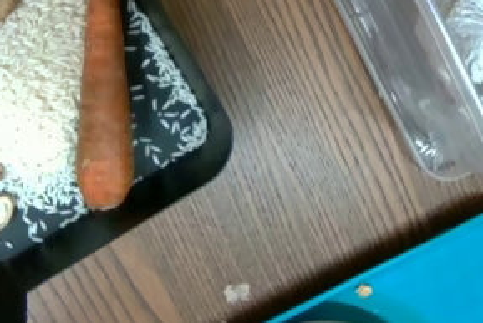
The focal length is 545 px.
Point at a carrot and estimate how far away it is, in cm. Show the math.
Location: (97, 84)
Endpoints: (81, 82), (127, 82)
Size in pixels = 127 - 81 = 46 px
True size ≈ 2.3 cm
Distance from the camera = focal length · true size / size in pixels = 545 · 2.3 / 46 = 27.2 cm
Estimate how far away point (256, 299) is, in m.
0.325
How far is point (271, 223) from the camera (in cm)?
32.2
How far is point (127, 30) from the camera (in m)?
0.290
